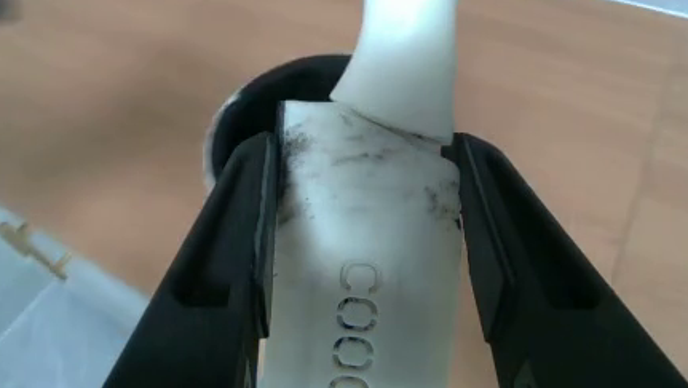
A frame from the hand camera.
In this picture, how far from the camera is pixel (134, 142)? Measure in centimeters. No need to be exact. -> 59 centimeters.
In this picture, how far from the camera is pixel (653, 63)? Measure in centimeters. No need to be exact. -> 61 centimeters.
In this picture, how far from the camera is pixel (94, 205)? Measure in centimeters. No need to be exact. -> 54 centimeters.
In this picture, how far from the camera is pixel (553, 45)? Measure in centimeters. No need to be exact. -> 63 centimeters.
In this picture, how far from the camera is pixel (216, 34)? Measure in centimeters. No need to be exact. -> 69 centimeters.
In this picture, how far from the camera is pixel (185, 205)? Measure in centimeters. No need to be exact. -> 53 centimeters.
